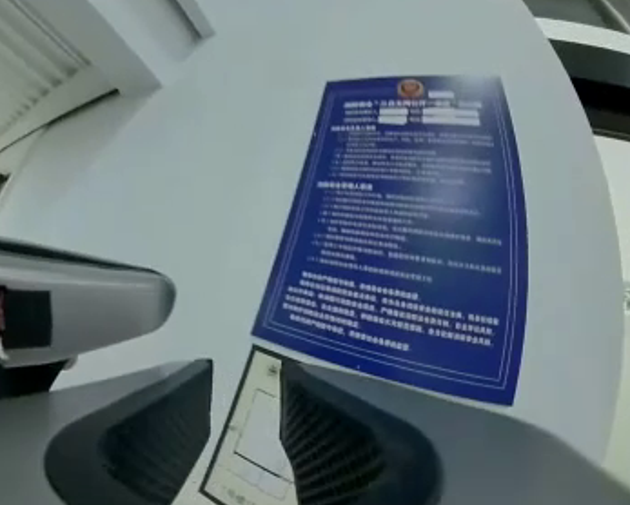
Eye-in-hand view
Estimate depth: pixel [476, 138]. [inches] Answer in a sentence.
In this image, the depth of pixel [476, 138] is roughly 13.9 in.
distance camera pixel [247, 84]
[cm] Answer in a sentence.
Measured from the camera, pixel [247, 84] is 55.6 cm away.
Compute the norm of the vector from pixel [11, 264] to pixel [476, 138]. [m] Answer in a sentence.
Pixel [476, 138] lies at a distance from pixel [11, 264] of about 0.466 m.
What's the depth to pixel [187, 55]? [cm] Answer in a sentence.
The range from the camera to pixel [187, 55] is 76.2 cm.
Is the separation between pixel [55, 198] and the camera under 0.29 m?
No.
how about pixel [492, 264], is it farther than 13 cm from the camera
Yes.
